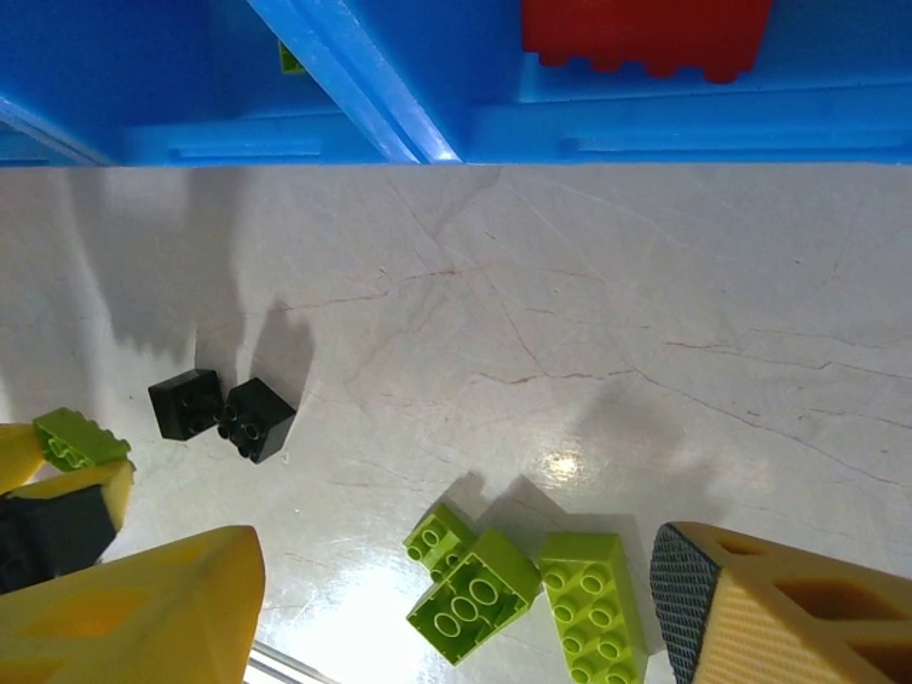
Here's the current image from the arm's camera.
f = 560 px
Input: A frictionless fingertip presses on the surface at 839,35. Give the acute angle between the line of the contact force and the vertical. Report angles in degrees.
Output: 3°.
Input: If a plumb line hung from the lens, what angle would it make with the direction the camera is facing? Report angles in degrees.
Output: 33°.
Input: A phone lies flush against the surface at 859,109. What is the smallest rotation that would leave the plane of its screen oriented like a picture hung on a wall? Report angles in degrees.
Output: 73°.
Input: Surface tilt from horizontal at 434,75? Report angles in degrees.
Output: 83°.
